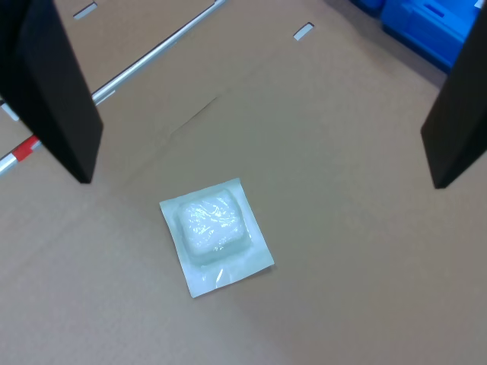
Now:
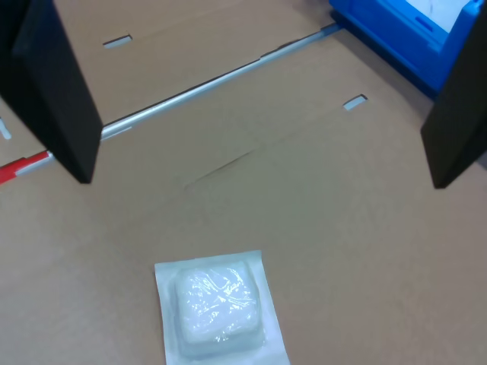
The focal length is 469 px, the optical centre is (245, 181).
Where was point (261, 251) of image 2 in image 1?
[239, 178]
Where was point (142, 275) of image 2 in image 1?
[152, 212]
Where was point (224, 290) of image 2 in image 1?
[215, 214]
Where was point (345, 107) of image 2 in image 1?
[295, 37]
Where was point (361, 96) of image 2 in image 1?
[308, 24]
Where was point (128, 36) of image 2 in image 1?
[94, 3]
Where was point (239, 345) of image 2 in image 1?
[233, 250]
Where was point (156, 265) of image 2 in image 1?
[160, 203]
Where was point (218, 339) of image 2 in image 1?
[216, 249]
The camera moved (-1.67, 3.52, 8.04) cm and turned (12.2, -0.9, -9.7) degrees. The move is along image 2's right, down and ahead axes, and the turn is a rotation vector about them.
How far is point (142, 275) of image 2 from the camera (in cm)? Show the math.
Same point in image 1: (152, 212)
Lens distortion: small
Corrected for the turn = (152, 212) rotated by (-12.2, 0.9, 9.7) degrees = (144, 298)
Shift in y = 298 - 275 = 23 px
Pixels from centre = 298 - 181 = 117 px
Depth = (focal length * move down - pixels from centre * move ahead) / shift = (469 * 3.52 - 117 * 8.04) / 23 = (1650.88 - 940.68) / 23 = 710.2 / 23 = 30.9 cm
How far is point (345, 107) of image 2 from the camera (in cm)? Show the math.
Same point in image 1: (295, 37)
Lens distortion: small
Corrected for the turn = (295, 37) rotated by (-12.2, 0.9, 9.7) degrees = (315, 151)
Shift in y = 151 - 107 = 44 px
Pixels from centre = 151 - 181 = -30 px
Depth = (focal length * move down - pixels from centre * move ahead) / shift = (469 * 3.52 - (-30) * 8.04) / 44 = (1650.88 - (-241.2)) / 44 = 1892.08 / 44 = 43.0 cm
